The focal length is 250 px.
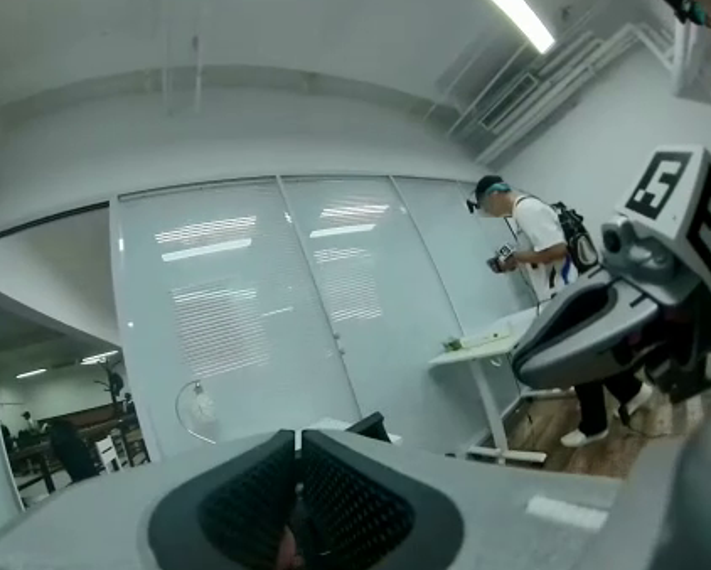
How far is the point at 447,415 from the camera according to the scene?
1658 mm

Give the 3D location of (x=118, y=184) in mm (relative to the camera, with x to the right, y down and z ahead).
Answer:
(-1389, -664, 1089)

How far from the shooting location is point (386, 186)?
7.026ft

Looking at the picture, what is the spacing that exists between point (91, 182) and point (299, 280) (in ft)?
4.836

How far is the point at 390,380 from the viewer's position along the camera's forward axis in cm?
152.1

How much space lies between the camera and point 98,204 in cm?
100.9

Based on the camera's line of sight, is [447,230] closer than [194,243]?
No

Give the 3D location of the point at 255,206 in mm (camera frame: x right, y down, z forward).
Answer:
(-615, -510, 1498)

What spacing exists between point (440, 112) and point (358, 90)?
1.246 metres

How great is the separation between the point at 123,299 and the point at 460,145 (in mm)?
3909

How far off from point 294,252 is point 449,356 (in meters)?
1.197

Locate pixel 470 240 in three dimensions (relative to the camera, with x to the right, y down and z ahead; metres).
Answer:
(1.124, -0.436, 2.467)

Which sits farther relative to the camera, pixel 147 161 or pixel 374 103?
pixel 374 103

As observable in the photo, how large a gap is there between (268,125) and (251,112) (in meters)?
0.203

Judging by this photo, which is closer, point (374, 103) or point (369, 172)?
point (369, 172)

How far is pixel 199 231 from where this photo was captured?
1.272m

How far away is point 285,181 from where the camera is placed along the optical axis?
1.672 m

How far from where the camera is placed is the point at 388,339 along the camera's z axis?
1612 mm

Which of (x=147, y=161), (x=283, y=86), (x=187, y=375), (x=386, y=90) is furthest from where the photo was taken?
(x=386, y=90)

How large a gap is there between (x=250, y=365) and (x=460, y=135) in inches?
147.61

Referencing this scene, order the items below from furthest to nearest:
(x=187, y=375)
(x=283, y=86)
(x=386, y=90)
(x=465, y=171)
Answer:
1. (x=465, y=171)
2. (x=386, y=90)
3. (x=283, y=86)
4. (x=187, y=375)

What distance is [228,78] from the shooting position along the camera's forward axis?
5.442 ft

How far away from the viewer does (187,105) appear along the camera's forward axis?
1.500 meters
